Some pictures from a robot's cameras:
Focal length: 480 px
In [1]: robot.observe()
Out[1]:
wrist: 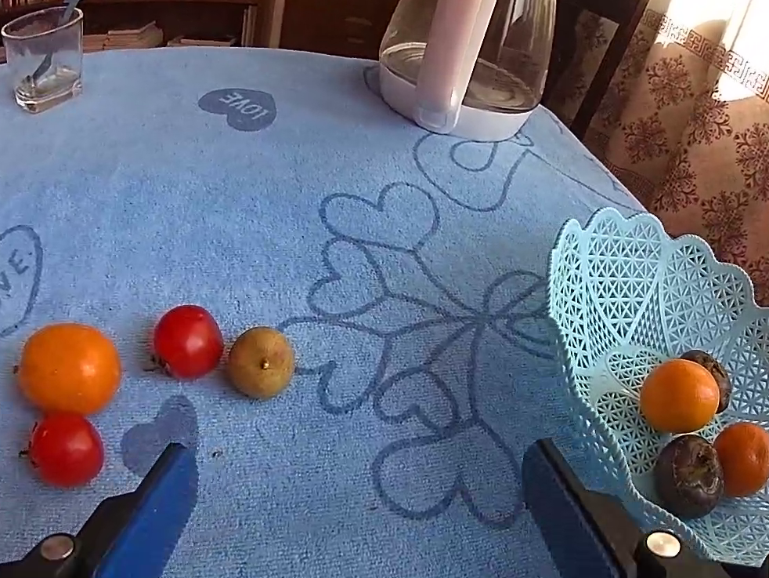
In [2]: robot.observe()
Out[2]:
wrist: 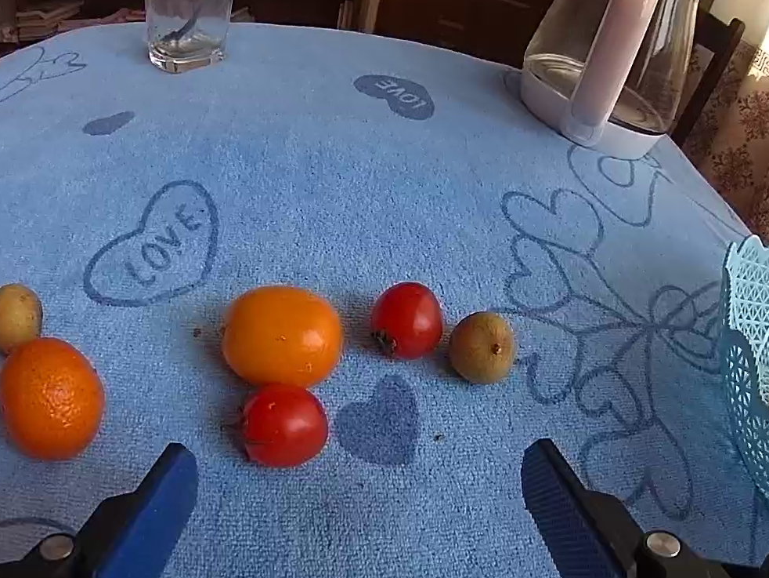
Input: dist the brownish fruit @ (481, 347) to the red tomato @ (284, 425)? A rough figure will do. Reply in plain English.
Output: About 79 millimeters.
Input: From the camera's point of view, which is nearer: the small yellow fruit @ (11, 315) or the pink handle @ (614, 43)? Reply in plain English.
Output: The small yellow fruit is closer.
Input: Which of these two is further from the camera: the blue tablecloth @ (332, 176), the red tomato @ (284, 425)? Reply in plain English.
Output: The blue tablecloth lies farther out.
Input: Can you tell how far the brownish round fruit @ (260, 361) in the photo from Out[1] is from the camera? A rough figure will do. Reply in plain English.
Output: Somewhere near 177 millimeters.
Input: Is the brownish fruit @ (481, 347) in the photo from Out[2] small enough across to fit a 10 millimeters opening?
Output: no
